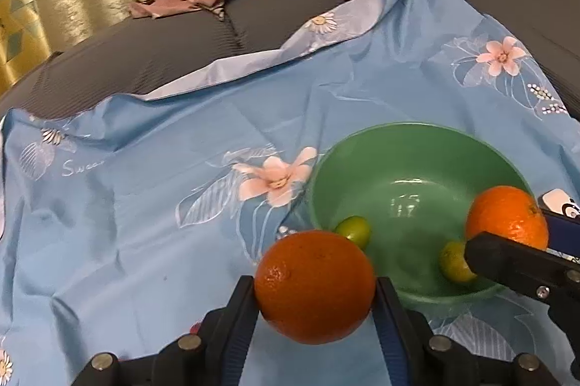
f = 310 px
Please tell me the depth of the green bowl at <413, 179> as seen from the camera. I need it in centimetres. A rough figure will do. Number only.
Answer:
34
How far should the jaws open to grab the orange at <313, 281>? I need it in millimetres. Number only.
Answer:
43
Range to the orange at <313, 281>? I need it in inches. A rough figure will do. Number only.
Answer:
4
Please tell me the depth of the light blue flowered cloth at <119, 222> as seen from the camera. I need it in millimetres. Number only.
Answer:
332
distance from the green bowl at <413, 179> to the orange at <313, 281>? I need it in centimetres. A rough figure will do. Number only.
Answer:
27
